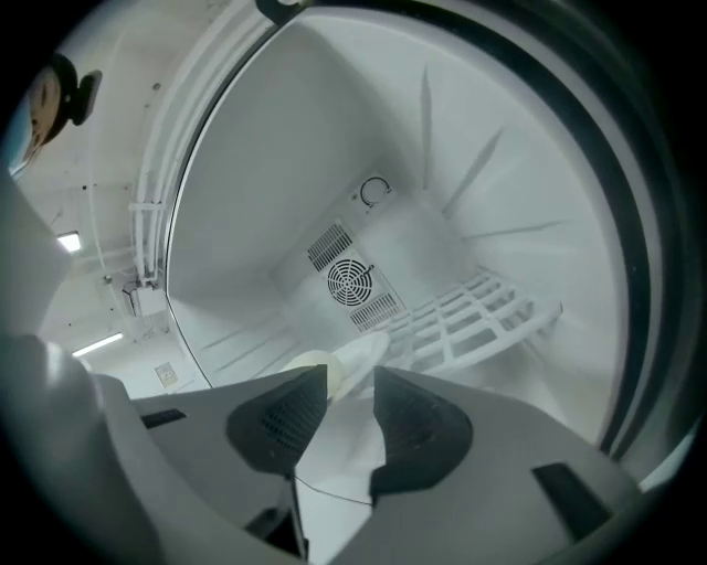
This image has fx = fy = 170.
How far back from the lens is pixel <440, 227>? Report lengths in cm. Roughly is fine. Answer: 21
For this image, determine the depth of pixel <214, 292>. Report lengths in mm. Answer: 255
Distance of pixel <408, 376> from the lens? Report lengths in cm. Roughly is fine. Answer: 8
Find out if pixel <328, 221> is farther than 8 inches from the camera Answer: Yes.
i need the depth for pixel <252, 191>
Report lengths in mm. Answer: 157
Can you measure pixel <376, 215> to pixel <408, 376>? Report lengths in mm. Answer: 222
